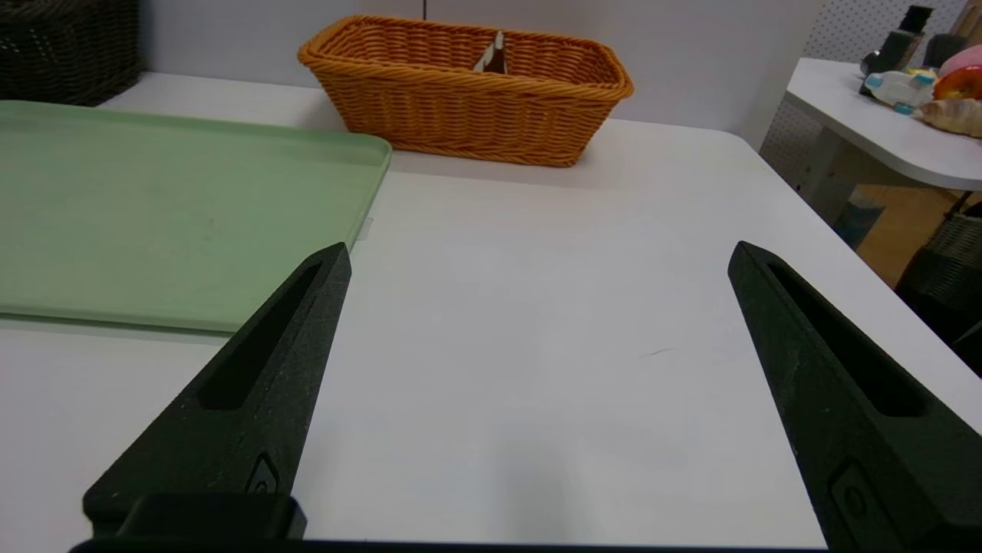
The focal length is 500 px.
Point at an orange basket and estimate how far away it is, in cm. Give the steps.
Location: (468, 116)
Edges: (313, 74), (614, 108)
Size in pixels = √((614 − 313)² + (108 − 74)²) = 303 px
Actual size ≈ 25.9 cm
Distance = focal length × actual size ÷ size in pixels = 500 × 25.9 ÷ 303 = 42.7 cm
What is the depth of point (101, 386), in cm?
23.8
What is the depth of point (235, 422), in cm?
6.9
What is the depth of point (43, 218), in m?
0.336
